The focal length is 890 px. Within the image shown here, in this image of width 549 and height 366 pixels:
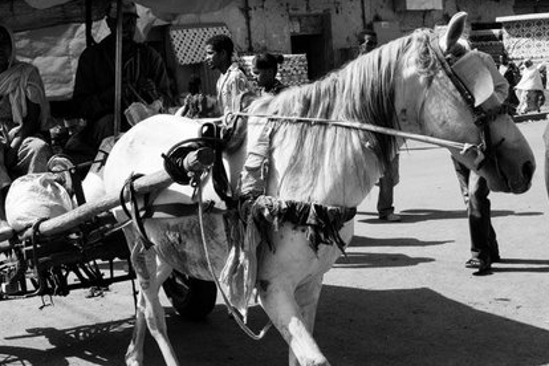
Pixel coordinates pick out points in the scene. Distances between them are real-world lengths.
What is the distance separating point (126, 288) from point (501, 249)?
11.8 ft

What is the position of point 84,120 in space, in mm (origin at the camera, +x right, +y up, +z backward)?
(-1423, 471, -6626)

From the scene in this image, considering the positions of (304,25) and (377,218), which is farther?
(304,25)

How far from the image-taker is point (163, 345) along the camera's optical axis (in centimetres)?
513

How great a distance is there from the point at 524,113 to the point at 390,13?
18.2 feet

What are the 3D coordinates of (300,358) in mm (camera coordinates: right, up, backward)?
(109, -743, -3773)

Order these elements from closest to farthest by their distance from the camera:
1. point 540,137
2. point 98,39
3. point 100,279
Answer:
point 100,279 → point 98,39 → point 540,137

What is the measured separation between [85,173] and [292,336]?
9.63ft

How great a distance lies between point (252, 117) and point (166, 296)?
3.56m

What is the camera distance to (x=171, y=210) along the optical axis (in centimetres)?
459

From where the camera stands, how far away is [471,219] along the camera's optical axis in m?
7.73

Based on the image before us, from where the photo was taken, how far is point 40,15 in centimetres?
716

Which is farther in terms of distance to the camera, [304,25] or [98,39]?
[304,25]

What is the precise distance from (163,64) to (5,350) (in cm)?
243

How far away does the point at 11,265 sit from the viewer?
5735 mm

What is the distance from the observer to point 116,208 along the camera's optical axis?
5.25 meters

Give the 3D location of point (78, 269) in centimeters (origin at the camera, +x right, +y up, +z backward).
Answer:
(-131, -58, -590)

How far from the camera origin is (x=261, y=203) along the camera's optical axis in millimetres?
3885

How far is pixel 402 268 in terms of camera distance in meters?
8.18

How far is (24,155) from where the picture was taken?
20.5 ft

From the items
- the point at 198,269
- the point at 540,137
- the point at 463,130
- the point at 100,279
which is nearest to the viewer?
the point at 463,130

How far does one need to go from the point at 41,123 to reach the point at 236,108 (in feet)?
8.16

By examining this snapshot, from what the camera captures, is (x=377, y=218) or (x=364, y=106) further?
(x=377, y=218)
